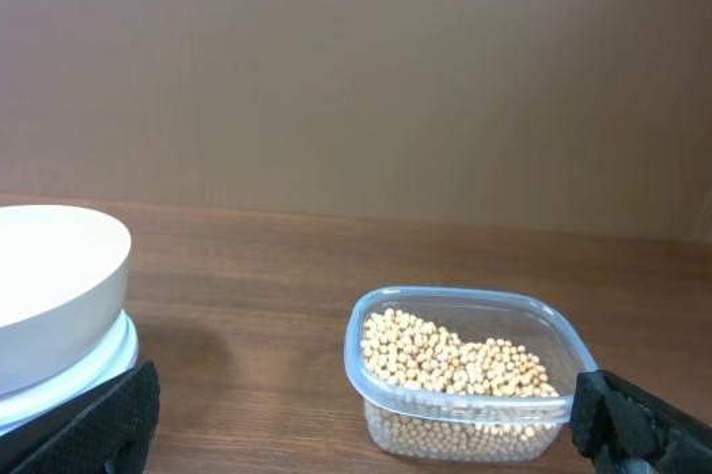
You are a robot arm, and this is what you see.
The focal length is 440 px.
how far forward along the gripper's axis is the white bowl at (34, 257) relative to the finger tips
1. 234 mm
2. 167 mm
1

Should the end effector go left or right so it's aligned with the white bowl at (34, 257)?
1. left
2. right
1

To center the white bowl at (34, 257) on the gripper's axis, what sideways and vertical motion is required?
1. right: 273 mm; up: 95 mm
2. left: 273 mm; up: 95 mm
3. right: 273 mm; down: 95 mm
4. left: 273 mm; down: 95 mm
4

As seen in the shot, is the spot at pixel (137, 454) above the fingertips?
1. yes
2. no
2

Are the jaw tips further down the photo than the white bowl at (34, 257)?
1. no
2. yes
2

